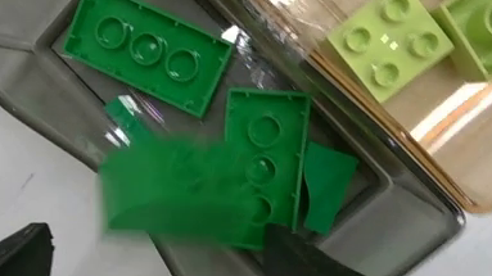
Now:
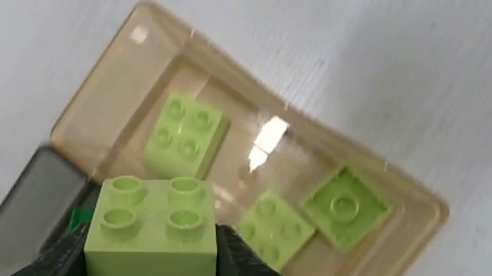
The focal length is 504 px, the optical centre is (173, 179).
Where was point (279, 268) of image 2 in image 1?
[390, 96]
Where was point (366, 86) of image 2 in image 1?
out of view
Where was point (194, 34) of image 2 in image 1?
out of view
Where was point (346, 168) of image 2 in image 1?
out of view
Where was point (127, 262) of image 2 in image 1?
moved
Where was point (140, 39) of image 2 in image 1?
out of view
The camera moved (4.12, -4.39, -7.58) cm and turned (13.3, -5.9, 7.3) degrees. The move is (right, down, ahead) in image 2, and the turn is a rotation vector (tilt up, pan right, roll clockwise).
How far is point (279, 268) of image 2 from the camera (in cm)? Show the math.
In image 1: (390, 96)
Lens distortion: small
Without the rotation = (390, 96) rotated by (-13.3, 5.9, -7.3) degrees = (445, 181)
Disparity in x = 445 - 279 = 166 px
Pixels from centre = 445 - 173 = 272 px
Depth = (focal length * move right - pixels from centre * move ahead) / disparity = (504 * 4.12 - 272 * (-7.58)) / 166 = (2076.48 - (-2061.76)) / 166 = 4138.24 / 166 = 24.9 cm
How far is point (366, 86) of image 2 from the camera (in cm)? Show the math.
In image 1: out of view, so can't triangulate
Depth: about 26.0 cm
